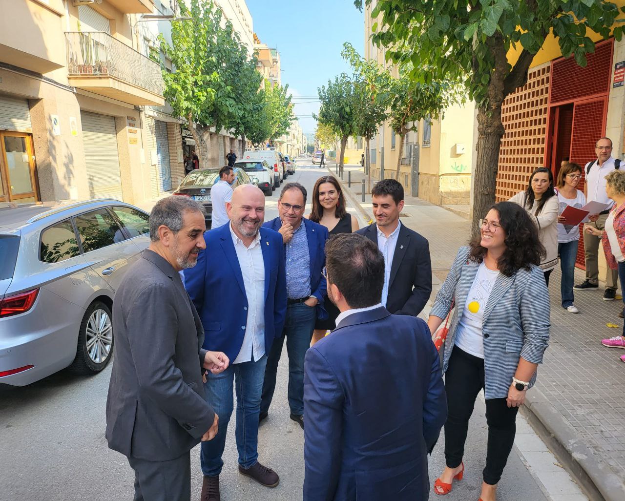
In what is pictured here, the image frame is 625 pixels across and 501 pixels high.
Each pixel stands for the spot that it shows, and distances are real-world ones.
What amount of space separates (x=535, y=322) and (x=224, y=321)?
1702 mm

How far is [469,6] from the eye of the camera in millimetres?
5660

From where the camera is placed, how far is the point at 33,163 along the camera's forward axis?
40.5 feet

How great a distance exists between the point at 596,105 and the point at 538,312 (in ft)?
21.5

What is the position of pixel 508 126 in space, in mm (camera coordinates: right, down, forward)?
(4563, -2900, 11156)

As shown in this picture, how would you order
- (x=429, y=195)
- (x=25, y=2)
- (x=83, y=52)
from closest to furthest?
(x=25, y=2)
(x=83, y=52)
(x=429, y=195)

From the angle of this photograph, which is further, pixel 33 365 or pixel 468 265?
pixel 33 365

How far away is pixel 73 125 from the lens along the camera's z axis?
13578mm

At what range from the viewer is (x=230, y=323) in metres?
2.76

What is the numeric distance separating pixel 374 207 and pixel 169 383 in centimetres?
192

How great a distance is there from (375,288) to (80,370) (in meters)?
3.87

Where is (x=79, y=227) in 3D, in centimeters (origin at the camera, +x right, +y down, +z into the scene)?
(-240, -23, 493)

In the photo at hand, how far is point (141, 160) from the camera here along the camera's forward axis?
19047 mm

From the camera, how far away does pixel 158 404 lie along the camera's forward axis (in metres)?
1.94

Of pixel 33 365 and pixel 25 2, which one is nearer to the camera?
pixel 33 365

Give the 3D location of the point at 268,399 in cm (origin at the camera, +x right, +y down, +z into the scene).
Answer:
(-35, 118, 378)

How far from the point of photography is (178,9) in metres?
24.3

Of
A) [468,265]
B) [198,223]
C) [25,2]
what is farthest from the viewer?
[25,2]

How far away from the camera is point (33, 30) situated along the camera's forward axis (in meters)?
11.0

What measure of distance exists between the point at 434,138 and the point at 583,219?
12.3 m

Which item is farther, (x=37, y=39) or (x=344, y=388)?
(x=37, y=39)

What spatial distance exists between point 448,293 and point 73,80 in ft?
45.4

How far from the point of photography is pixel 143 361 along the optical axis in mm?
1875
